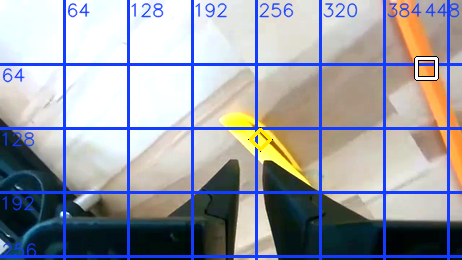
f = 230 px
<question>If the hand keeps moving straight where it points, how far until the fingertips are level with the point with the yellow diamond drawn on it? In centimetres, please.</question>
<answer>2.6 centimeters.</answer>
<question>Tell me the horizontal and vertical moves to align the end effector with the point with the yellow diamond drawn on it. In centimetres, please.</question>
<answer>Right 0.5 centimeters and up 0.6 centimeters.</answer>
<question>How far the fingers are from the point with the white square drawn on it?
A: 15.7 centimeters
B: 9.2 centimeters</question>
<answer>B</answer>
